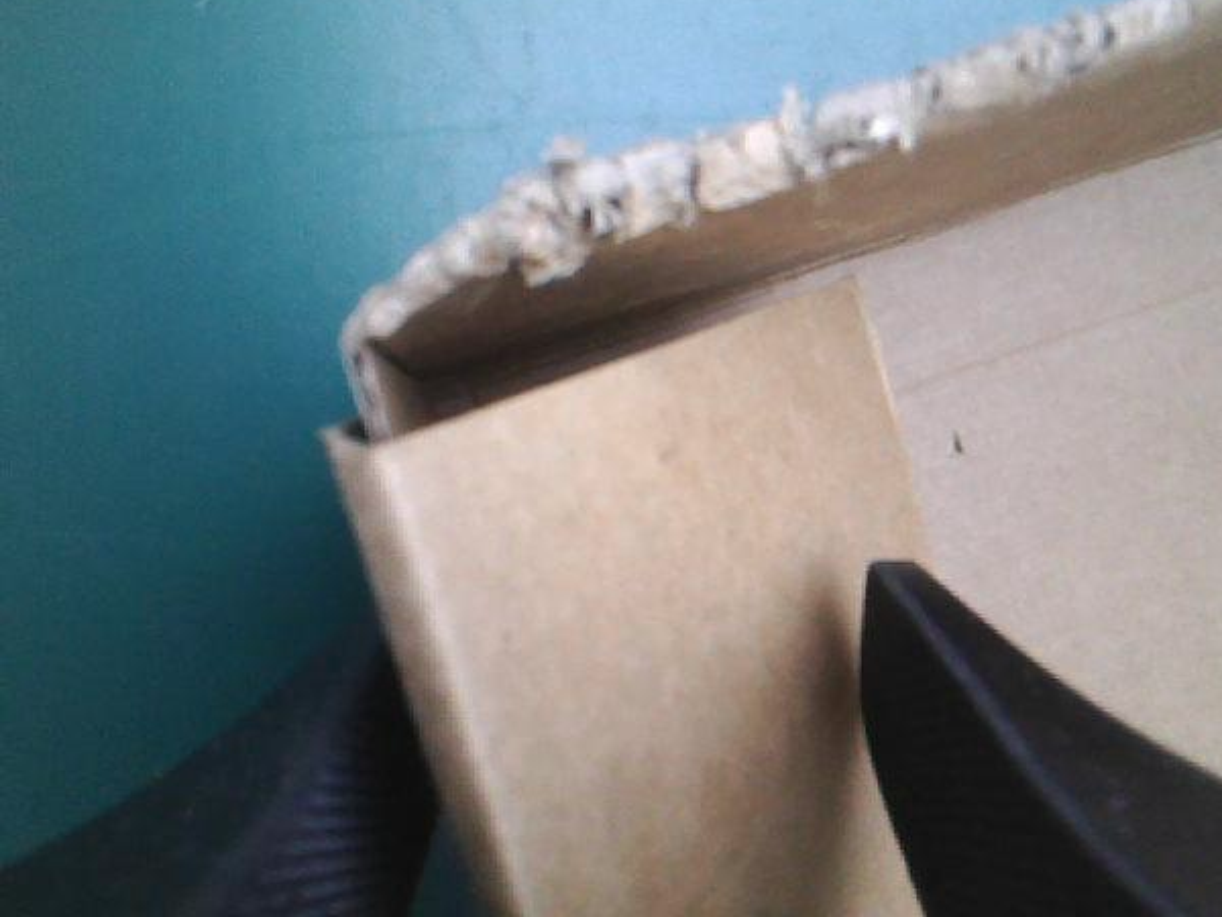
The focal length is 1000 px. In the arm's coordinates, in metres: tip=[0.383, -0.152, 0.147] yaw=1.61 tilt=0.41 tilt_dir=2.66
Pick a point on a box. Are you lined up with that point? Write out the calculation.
Box: pixel (962, 316)
Spot straight below the gripper: (657, 643)
Offset right in the image: about 0.069 m
Offset up in the image: about 0.040 m
Image right, in the arm's axes = (cos(yaw), sin(yaw)) = (cos(1.61), sin(1.61)) = (-0.039, 0.999)
Image up, in the arm's axes = (-sin(yaw), cos(yaw)) = (-0.999, -0.039)
Move = offset right * image right + offset up * image up = 0.069 * (-0.039, 0.999) + 0.040 * (-0.999, -0.039) = (-0.043, 0.067) m
Target = tip + move = (0.383, -0.152) + (-0.043, 0.067) = (0.340, -0.085) m
Length of the move = sqrt((-0.043)^2 + 0.067^2) = 0.080 m
Lined up (within 0.02 m)? 0.080 >= 0.02, so no
